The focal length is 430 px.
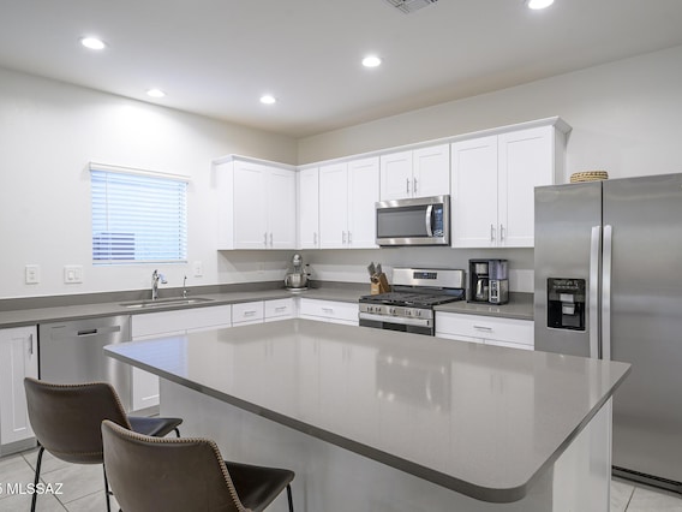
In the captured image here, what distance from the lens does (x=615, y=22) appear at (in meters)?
2.55

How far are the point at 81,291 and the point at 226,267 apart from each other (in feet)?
4.51

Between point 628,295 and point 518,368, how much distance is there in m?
1.42

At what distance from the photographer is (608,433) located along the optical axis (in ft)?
5.07

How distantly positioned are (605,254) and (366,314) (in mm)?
1885

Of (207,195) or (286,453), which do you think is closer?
(286,453)

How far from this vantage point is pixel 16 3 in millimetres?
2317

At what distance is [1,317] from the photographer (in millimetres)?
2858

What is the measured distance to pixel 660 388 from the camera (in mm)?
2366

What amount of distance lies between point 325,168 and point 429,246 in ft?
4.64

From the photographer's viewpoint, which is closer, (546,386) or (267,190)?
(546,386)

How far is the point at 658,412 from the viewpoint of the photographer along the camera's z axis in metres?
2.38

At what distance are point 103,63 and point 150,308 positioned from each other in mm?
1800

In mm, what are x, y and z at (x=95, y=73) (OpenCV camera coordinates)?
(-1836, -1360, 3239)

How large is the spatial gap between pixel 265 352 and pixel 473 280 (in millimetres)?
2383

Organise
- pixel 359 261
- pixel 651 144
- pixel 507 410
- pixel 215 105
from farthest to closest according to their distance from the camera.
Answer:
pixel 359 261 > pixel 215 105 > pixel 651 144 > pixel 507 410

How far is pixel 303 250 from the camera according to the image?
5.23 metres

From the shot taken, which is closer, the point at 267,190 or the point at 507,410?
the point at 507,410

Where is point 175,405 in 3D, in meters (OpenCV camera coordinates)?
(-0.78, 0.70, 2.04)

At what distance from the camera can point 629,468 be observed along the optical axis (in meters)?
2.47

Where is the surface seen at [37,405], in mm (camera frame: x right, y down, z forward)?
(-1041, 513, 1488)

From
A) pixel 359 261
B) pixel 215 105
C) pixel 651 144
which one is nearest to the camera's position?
pixel 651 144

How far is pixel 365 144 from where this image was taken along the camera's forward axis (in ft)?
15.2
